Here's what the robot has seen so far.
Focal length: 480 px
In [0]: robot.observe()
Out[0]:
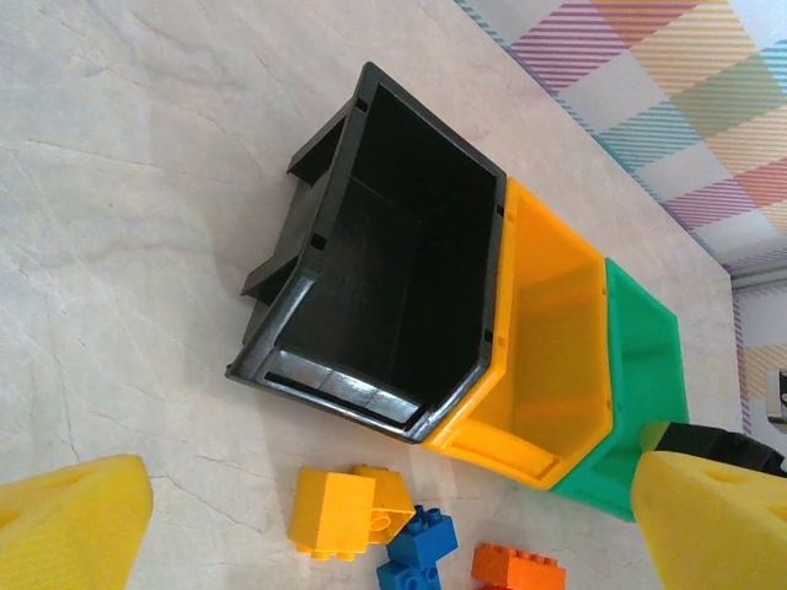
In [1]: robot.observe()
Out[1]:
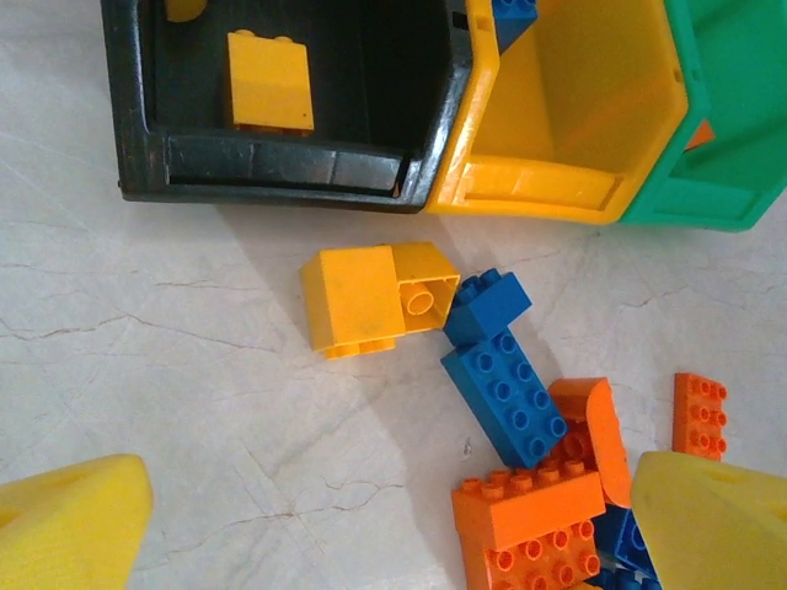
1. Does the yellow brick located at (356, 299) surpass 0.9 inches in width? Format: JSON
{"value": true}
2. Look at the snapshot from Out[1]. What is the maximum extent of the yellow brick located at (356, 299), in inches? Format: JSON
{"value_in": 2.7}
